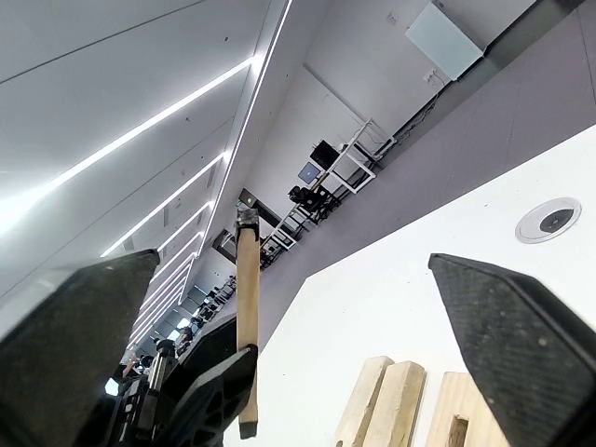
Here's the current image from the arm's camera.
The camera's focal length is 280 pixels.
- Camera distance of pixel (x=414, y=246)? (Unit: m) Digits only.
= 0.453
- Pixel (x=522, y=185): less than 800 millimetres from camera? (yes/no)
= yes
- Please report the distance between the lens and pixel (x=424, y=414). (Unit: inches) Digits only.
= 9.2
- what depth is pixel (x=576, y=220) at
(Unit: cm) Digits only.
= 24.1
